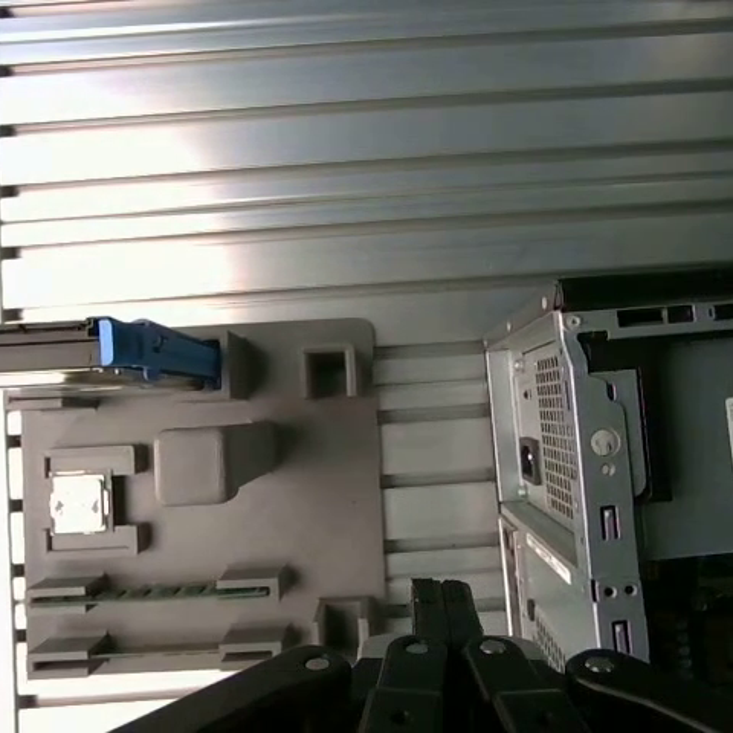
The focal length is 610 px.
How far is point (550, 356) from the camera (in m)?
0.28
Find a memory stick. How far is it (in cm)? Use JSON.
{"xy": [158, 593], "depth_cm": 35.1}
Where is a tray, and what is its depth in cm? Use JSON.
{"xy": [287, 460], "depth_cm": 36.7}
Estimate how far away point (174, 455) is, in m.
0.23
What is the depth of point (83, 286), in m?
0.38
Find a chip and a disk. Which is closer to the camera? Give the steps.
Chip: at (78, 504), depth ≈ 35.3 cm
Disk: at (29, 353), depth ≈ 22.3 cm
Depths: 22.3 < 35.3
Answer: disk
